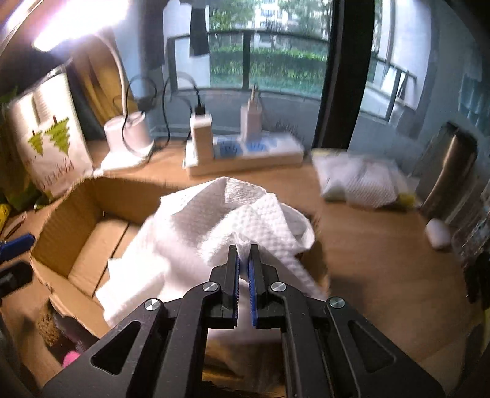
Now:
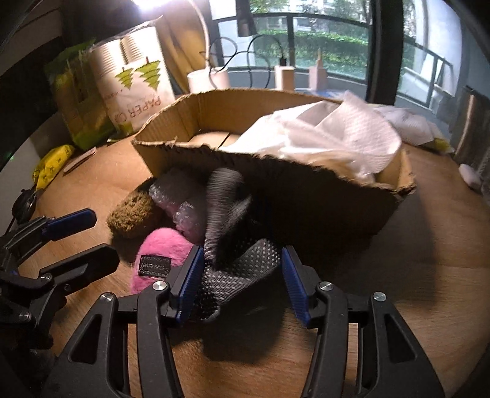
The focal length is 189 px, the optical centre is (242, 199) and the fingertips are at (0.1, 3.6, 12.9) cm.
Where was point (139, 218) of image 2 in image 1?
[55, 338]
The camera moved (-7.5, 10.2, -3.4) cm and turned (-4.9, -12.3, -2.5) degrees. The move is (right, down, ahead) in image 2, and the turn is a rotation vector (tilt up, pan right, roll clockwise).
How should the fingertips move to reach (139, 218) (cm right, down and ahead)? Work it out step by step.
Same point in image 1: (55, 338)
Lens distortion: too large to triangulate
Depth: about 15.0 cm
Right of the camera: about -9.1 cm
Down from the camera: about 1.6 cm
From the fingertips = (right, down, depth) - fingertips = (-9.1, 1.6, 15.0) - (0.1, 3.6, 12.9) = (-9.2, -2.0, 2.1) cm
Would the fingertips close on that exact spot? no
